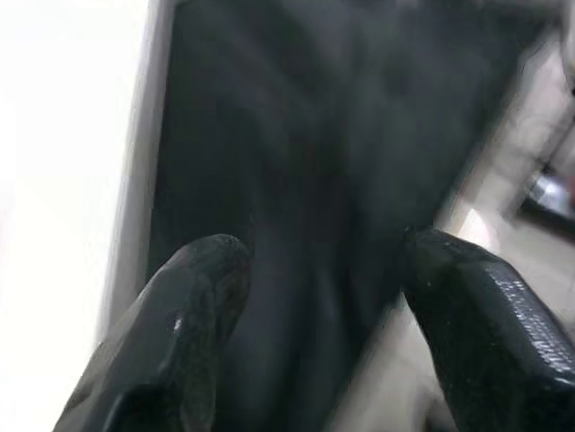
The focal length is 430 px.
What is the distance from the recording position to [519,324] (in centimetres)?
5.9

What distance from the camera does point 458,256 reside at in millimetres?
74

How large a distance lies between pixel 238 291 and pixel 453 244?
1.69 inches

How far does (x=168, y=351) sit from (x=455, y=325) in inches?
1.85

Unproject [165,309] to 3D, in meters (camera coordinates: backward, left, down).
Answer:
(-0.064, 0.018, 0.014)

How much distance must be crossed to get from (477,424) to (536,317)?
2.0 centimetres

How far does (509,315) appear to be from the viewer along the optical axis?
60 millimetres

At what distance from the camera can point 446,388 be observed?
0.251 feet

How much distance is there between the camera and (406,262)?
9.5 centimetres

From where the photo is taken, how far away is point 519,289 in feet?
0.21

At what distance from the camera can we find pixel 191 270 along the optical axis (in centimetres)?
7.3

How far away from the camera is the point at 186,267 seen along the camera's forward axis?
7.4cm

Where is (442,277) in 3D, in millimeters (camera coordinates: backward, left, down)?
(-75, -28, 11)

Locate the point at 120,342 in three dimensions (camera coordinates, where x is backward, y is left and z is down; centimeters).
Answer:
(-6.1, 2.4, 1.8)

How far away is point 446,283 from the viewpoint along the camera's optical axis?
7.5 cm
